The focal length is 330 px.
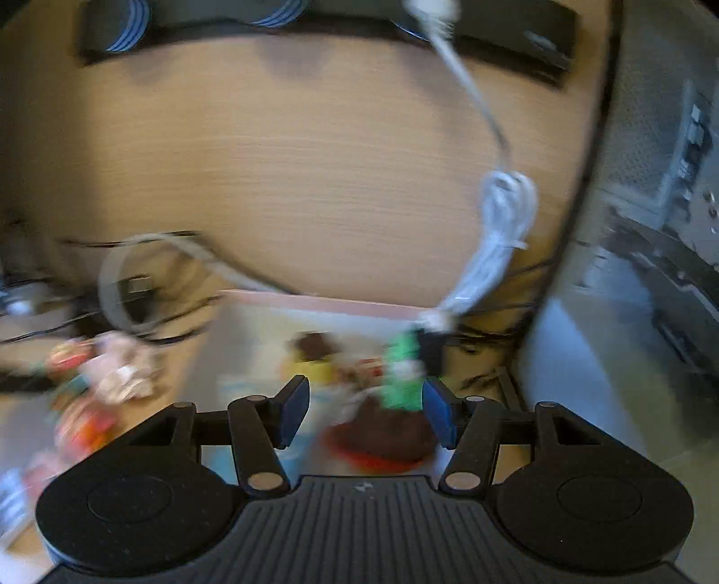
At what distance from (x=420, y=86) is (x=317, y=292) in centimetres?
23.6

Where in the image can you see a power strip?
(314,17)

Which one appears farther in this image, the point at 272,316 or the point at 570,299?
the point at 272,316

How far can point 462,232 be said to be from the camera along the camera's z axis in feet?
1.065

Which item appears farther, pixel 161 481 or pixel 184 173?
pixel 184 173

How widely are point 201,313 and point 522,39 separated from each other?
43.0cm

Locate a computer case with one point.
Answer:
(651, 224)

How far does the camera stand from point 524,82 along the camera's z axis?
0.746 feet

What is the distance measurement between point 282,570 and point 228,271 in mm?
323

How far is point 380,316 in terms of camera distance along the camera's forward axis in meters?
0.313

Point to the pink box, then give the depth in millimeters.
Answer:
(337, 303), 306 millimeters

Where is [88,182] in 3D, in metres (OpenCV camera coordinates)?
(-0.313, -0.142, 0.264)

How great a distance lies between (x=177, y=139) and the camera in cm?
25.5

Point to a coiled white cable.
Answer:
(499, 242)

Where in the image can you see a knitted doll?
[399, 382]

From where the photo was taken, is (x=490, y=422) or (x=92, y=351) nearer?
(x=490, y=422)

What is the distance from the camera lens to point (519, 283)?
34.1 cm

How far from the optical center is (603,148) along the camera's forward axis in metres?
0.181

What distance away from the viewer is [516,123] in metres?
0.253

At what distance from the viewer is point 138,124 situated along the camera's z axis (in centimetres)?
23.8

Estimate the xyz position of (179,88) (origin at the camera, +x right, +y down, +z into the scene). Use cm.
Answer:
(-17.0, -20.1, 22.4)

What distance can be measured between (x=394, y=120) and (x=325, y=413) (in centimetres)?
25.0
